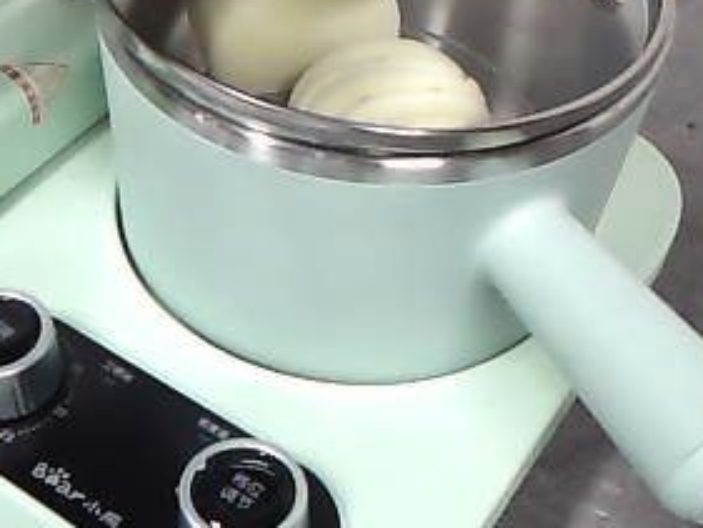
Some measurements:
est. distance pixel (18, 284) to the buns at (328, 28) (inches)	4.8
less depth (pixel (359, 208) vs the buns at (328, 28))	pixel (359, 208)
pixel (18, 284) camera distance (inches)	13.3
front-most of pixel (28, 276), pixel (226, 203)	pixel (226, 203)
point-to-point distance pixel (28, 276)–pixel (226, 203) (inches)	3.5
farther of pixel (566, 506) and pixel (143, 449)	pixel (566, 506)
estimated depth of pixel (261, 299) (inches)	12.0
